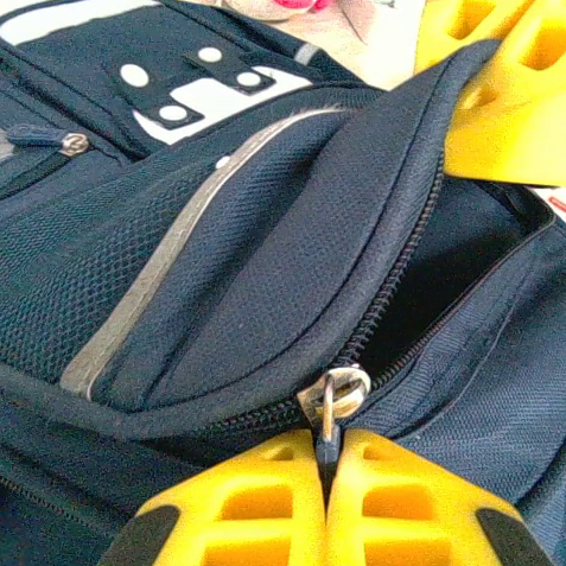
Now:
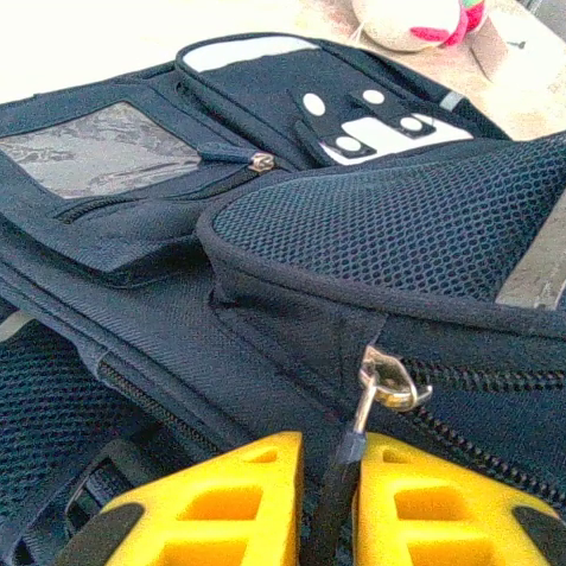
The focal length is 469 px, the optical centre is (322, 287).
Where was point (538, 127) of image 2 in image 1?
hidden
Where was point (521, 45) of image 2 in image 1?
[390, 4]
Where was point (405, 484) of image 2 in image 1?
on the gripper
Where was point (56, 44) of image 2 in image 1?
out of view
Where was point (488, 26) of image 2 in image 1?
out of view
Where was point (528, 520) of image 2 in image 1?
on the gripper
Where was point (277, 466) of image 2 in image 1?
on the gripper
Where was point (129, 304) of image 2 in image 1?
out of view
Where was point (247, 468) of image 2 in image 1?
on the gripper
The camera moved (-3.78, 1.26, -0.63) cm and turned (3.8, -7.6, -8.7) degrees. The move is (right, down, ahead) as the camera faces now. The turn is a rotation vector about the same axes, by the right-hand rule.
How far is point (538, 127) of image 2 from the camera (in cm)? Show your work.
In image 1: hidden, so can't triangulate
Depth: about 51.3 cm
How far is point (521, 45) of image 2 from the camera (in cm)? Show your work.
In image 1: (390, 4)
Lens distortion: small
Without the rotation = (390, 4) rotated by (-3.8, 7.6, 8.7) degrees = (491, 54)
Disparity in x = 491 - 521 = -30 px
Pixels from centre = 491 - 322 = 169 px
Depth = (focal length * move right - pixels from centre * move ahead) / disparity = (469 * (-3.78) - 169 * (-0.63)) / (-30) = (-1772.82 - (-106.47)) / (-30) = -1666.35 / (-30) = 55.5 cm
